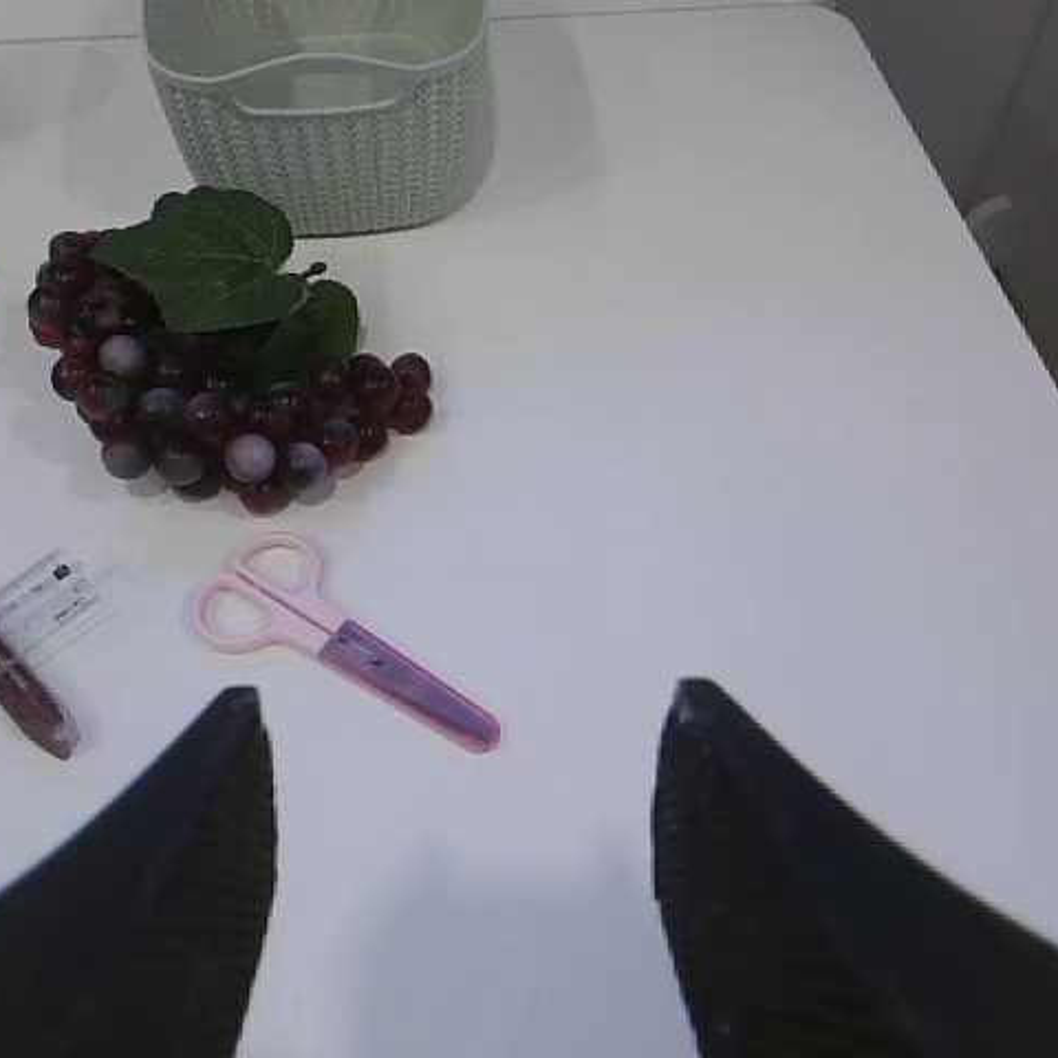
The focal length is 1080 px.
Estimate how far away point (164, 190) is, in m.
0.550
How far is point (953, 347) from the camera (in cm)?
47.2
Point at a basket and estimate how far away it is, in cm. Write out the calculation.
Pixel: (316, 102)
Edge pixels: (168, 119), (492, 119)
Apparent span = 492 − 168 = 324 px
Actual span ≈ 14.5 cm
Distance = focal length × actual span / apparent span = 1080 × 14.5 / 324 = 48.3 cm
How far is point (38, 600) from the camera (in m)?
0.396
